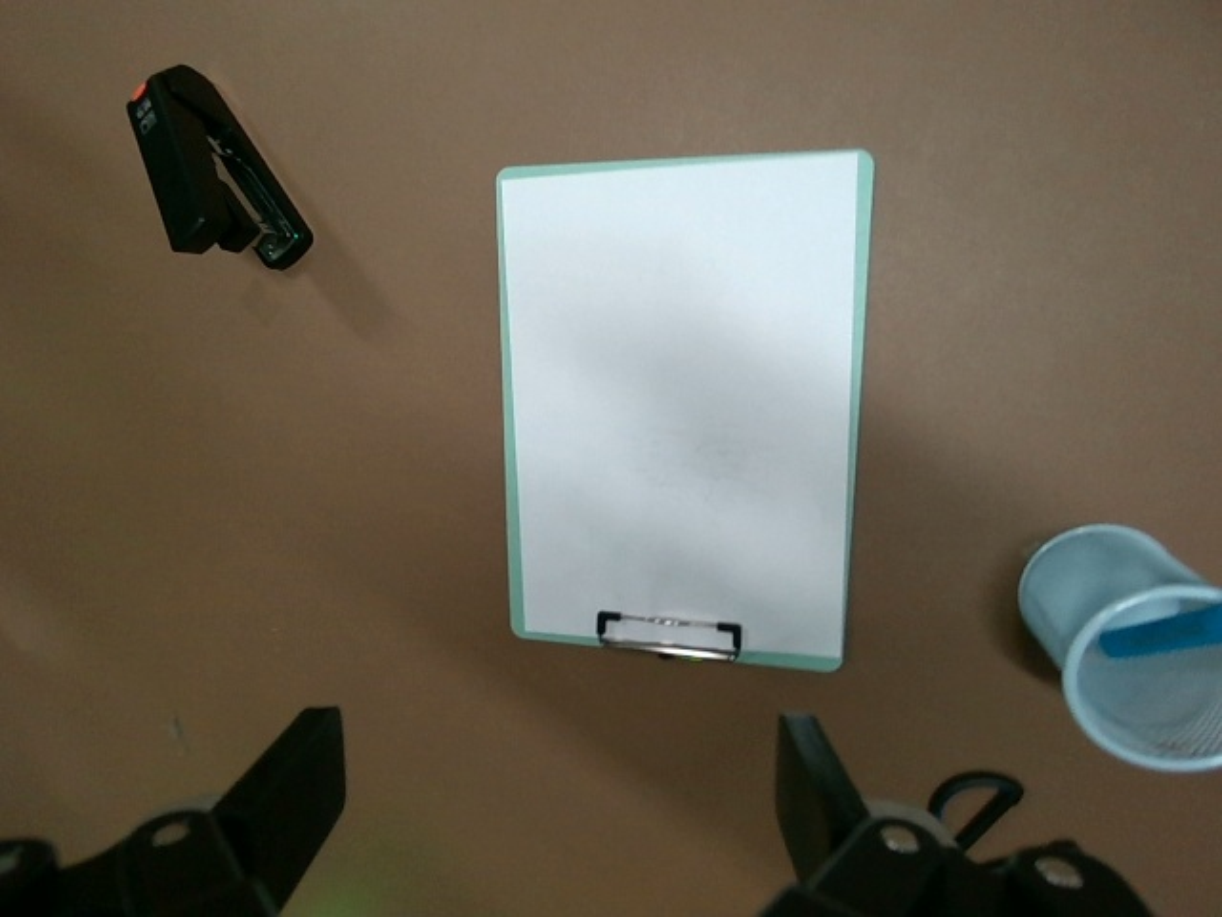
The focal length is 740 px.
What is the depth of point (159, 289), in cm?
53.7
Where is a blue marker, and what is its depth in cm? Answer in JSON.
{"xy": [1135, 640], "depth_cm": 36.5}
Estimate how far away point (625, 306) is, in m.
0.453
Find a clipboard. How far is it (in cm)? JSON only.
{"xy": [684, 295], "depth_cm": 44.2}
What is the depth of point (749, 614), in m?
0.469
